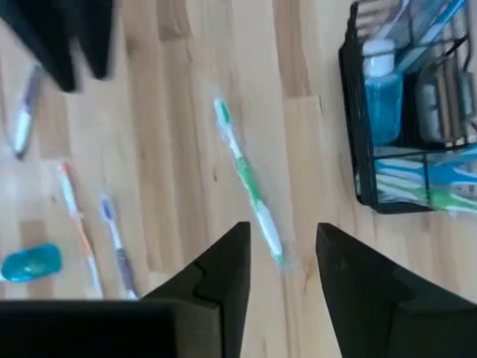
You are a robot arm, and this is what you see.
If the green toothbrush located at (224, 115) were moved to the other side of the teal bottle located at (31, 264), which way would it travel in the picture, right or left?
left
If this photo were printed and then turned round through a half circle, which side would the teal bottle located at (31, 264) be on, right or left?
right
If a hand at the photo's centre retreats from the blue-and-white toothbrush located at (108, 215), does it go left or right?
right
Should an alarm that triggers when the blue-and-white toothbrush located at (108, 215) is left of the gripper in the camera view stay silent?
no
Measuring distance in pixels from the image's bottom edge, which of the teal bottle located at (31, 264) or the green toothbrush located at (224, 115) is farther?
the green toothbrush
